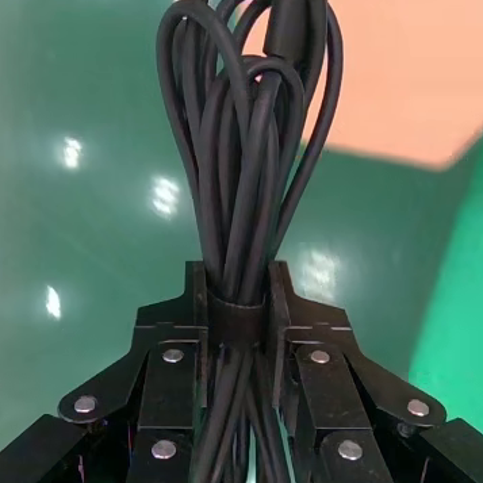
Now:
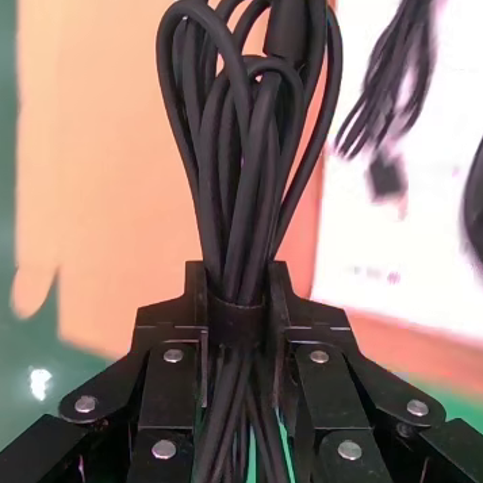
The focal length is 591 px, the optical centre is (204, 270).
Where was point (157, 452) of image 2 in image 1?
on the gripper
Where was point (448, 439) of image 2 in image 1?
on the gripper
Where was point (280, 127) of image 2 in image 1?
on the gripper
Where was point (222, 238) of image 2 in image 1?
on the gripper
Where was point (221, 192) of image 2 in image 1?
on the gripper
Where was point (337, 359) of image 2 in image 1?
on the gripper
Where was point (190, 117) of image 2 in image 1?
on the gripper
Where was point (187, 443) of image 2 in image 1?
on the gripper
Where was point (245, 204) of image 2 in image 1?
on the gripper
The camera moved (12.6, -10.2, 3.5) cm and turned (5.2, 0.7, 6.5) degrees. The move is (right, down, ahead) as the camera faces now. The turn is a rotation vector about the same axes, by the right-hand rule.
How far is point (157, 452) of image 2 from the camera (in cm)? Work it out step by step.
Same point in image 1: it moves with the camera, so can't triangulate
Depth by eye ≈ 9.2 cm
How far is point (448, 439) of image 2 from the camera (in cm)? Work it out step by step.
Same point in image 1: it moves with the camera, so can't triangulate
Depth by eye ≈ 10.0 cm
